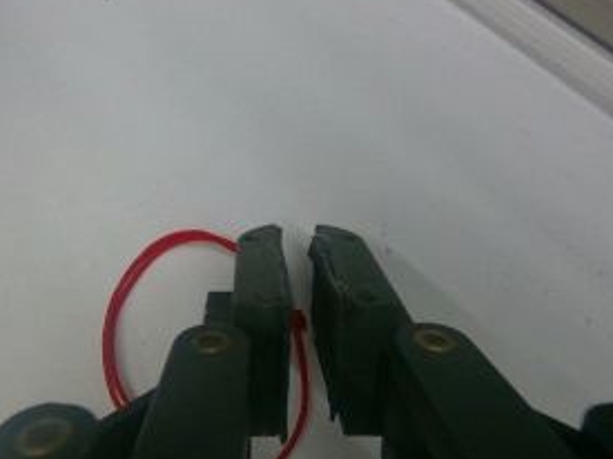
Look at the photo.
Prompt: Let me know the depth of the white counter at [5, 105]. [cm]
Answer "not visible" if you can't see it.
Response: approximately 12.7 cm

Prompt: How far back from the lens is the surface at [172, 237]? [cm]
Response: approximately 11.8 cm

Prompt: How far away from the viewer does the surface at [255, 83] sit? [cm]
Response: approximately 12.8 cm

